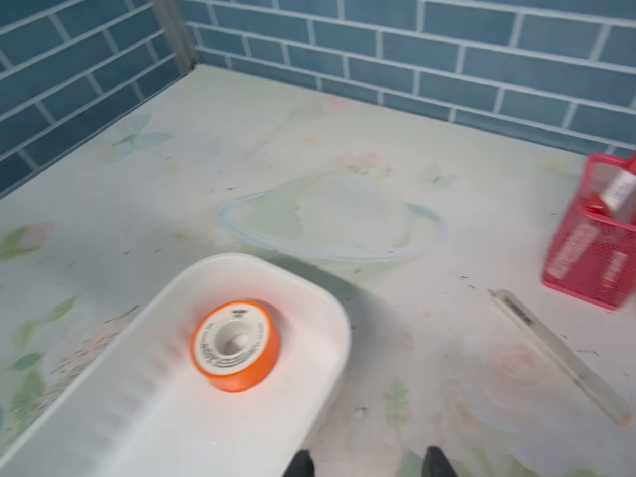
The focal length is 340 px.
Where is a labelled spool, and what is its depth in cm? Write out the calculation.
Location: (234, 347)
Edge pixels: (209, 314), (265, 376)
Size in pixels = sqrt((265 - 209)^2 + (376 - 314)^2) = 84 px
True size: about 7.6 cm
Depth = focal length * true size / size in pixels = 340 * 7.6 / 84 = 30.8 cm
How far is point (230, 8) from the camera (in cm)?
61.4
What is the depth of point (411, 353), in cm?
31.3
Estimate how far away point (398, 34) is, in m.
0.510
